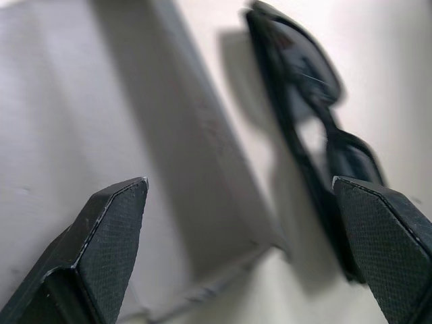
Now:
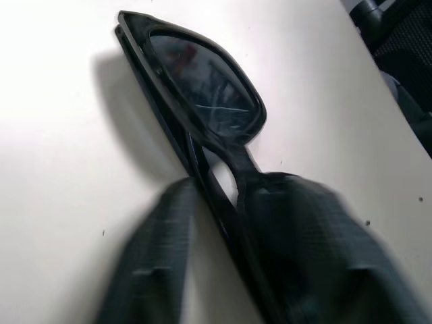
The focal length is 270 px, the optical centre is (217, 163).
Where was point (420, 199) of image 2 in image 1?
out of view
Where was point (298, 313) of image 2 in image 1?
on the gripper
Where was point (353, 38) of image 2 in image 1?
out of view
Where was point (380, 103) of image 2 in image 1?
out of view
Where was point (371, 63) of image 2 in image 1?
out of view
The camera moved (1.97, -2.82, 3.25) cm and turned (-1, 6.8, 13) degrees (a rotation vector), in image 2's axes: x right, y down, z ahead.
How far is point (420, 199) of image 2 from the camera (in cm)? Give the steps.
Same point in image 1: out of view, so can't triangulate
Depth by eye ≈ 14.0 cm
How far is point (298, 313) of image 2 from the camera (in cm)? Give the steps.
Same point in image 1: it moves with the camera, so can't triangulate
Depth by eye ≈ 7.7 cm
